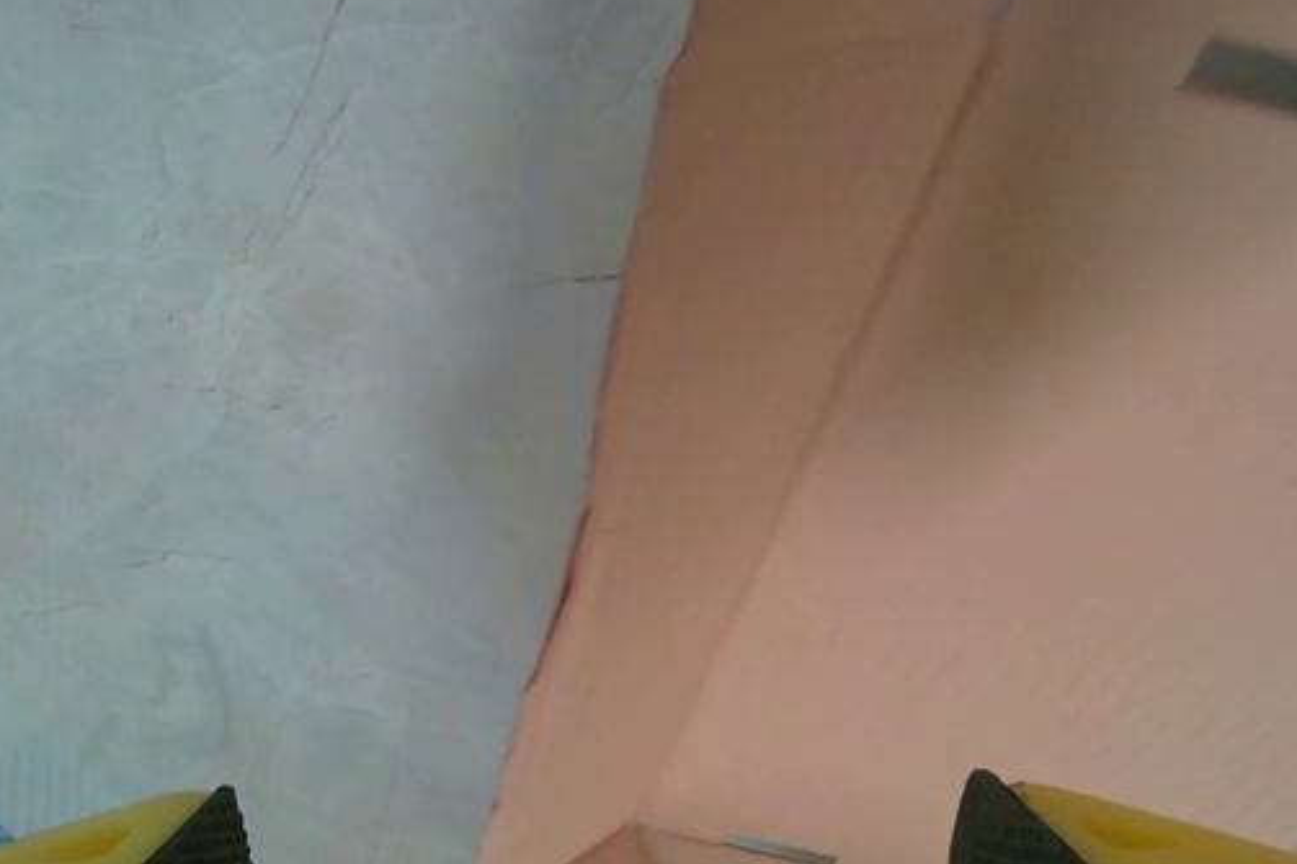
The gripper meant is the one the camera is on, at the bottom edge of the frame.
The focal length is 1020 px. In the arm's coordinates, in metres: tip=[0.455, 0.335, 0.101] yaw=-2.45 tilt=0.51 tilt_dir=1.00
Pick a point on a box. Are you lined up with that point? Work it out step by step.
Box: pixel (1012, 416)
Going straight down, the gripper lands at: (854, 406)
Error right in the picture ≈ 0.022 m
Error up in the picture ≈ 0.004 m
Picture right, in the arm's axes = (cos(yaw), sin(yaw)) = (cos(-2.45), sin(-2.45)) = (-0.770, -0.638)
Picture up, in the arm's axes = (-sin(yaw), cos(yaw)) = (0.638, -0.770)
Move = error right × picture right + error up × picture up = 0.022 × (-0.770, -0.638) + 0.004 × (0.638, -0.770) = (-0.014, -0.017) m
Target = tip + move = (0.455, 0.335) + (-0.014, -0.017) = (0.441, 0.318) m
Distance to move = √((-0.014)² + (-0.017)²) = 0.022 m
Lined up (within 0.02 m)? 0.022 ≥ 0.02, so no
